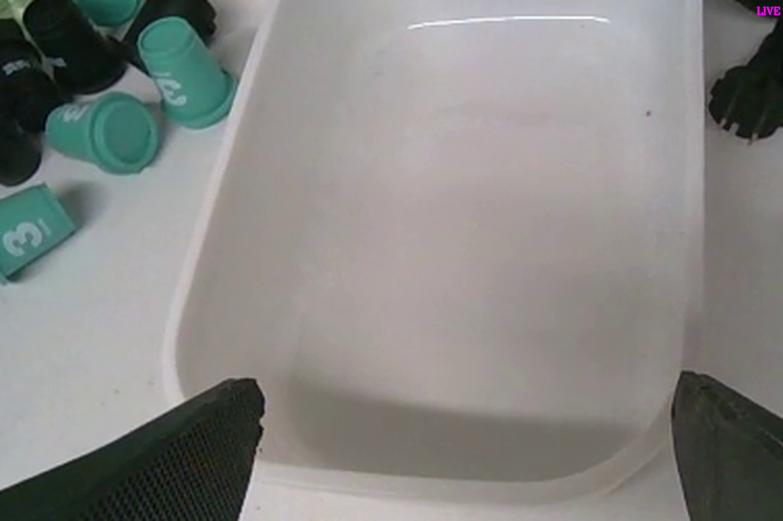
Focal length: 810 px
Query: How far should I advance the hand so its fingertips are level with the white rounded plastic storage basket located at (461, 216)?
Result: 156 millimeters.
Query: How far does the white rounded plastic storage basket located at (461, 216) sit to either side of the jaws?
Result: Right: 3 millimeters.
